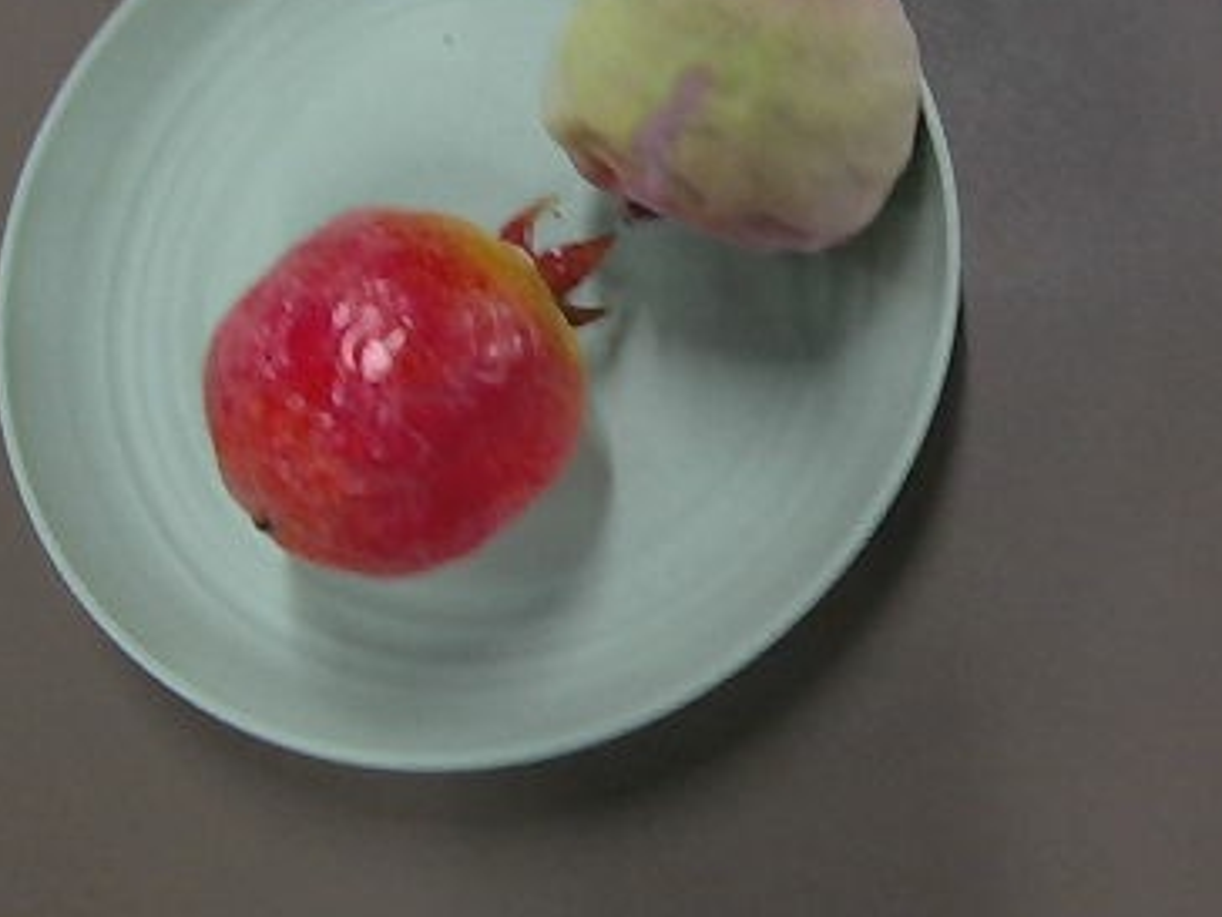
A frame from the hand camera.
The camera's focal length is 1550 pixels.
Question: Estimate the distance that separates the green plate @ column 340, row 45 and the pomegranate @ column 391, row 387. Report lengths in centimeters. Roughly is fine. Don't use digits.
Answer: Thirteen centimetres

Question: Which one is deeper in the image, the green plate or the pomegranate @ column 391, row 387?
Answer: The green plate

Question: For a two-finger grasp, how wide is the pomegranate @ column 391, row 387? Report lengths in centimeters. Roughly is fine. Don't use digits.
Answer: Eight centimetres

